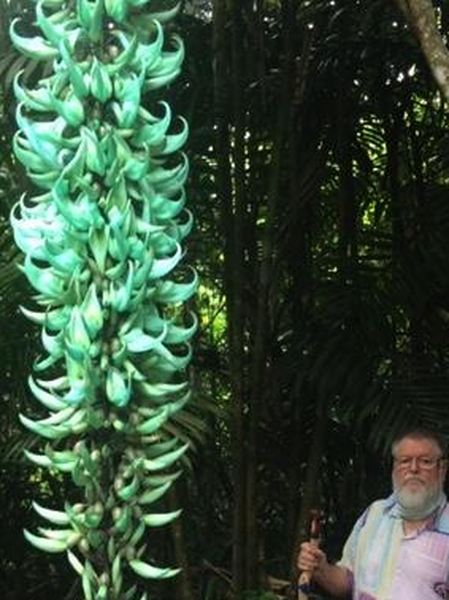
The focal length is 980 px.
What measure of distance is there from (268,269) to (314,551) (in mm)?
1060

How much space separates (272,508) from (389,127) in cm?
158

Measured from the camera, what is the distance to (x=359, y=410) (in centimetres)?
327

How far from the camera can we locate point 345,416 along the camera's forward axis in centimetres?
328

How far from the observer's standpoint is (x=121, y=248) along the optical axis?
1.08 m

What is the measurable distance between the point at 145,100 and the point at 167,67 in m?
0.29

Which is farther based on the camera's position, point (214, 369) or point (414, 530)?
point (214, 369)

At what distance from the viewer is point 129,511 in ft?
3.71

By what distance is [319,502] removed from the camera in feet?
12.5

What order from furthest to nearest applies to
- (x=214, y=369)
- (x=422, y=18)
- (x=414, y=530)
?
(x=214, y=369)
(x=414, y=530)
(x=422, y=18)

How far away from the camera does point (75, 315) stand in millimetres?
1079

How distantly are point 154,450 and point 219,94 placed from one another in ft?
7.12

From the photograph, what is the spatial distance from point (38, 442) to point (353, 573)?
1007mm

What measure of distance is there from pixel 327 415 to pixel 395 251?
63cm

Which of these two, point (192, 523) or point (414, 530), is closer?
point (414, 530)

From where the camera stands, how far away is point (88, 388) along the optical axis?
1086mm

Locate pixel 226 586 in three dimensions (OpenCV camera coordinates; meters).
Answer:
(0.00, 1.09, 3.67)

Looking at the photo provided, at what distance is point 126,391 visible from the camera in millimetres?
1081

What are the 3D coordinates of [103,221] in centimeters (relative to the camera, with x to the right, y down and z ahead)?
(-13, -9, 109)

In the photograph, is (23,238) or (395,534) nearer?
(23,238)

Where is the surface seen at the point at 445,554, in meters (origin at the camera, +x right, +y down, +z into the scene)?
(0.58, 0.67, 2.51)

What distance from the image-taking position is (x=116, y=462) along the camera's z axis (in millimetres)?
1141

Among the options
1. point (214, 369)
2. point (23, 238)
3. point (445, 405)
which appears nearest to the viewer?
point (23, 238)
